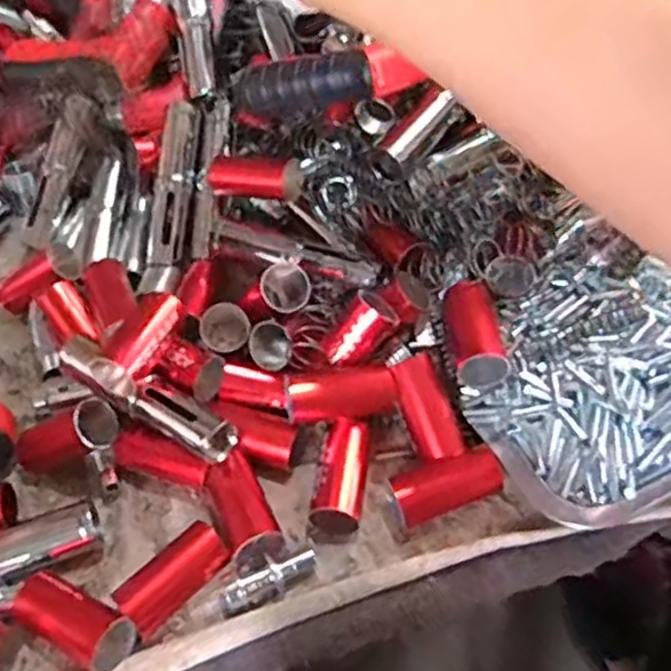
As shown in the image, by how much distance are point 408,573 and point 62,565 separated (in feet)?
0.64

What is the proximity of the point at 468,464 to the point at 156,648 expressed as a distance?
0.20m

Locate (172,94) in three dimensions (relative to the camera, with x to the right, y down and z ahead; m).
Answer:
(-0.125, -0.184, 0.578)

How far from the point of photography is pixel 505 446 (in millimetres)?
442

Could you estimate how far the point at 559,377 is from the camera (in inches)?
17.68

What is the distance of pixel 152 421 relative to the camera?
1.461ft

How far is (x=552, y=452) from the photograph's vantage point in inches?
17.09

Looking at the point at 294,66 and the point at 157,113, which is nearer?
the point at 294,66

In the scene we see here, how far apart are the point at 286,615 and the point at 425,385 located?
0.15 meters

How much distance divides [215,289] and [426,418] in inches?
7.83

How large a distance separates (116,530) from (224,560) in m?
0.07

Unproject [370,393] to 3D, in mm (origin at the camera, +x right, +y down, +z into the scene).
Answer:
(21, 35, 454)

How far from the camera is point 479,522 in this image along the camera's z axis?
43.5 centimetres

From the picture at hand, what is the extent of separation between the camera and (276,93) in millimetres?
495

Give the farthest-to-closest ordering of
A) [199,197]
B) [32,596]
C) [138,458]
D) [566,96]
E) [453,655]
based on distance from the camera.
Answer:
[453,655], [199,197], [138,458], [32,596], [566,96]

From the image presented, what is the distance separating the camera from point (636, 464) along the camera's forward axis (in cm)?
42.6

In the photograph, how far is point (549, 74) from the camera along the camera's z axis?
0.26 metres

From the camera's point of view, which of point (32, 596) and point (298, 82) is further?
point (298, 82)

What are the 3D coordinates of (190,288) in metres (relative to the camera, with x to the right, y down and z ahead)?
(-0.105, -0.034, 0.552)

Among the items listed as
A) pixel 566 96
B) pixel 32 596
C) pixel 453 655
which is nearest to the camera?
pixel 566 96

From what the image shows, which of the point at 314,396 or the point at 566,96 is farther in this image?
the point at 314,396

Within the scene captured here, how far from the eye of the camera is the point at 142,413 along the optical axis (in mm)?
445

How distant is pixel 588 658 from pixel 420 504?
0.65m
